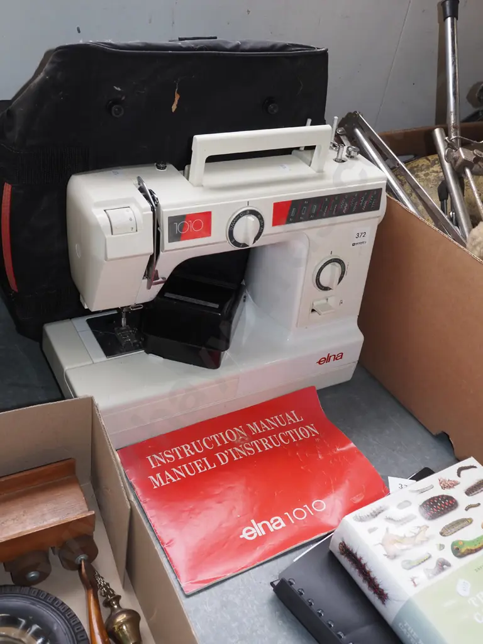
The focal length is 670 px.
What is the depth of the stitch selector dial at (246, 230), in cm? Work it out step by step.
Endpoints: (246, 209), (246, 248)
Actual size: about 4.2 cm
Size in the image = 248 - 209 = 39 px
Depth = focal length * actual size / size in the image = 670 * 4.2 / 39 = 72.2 cm
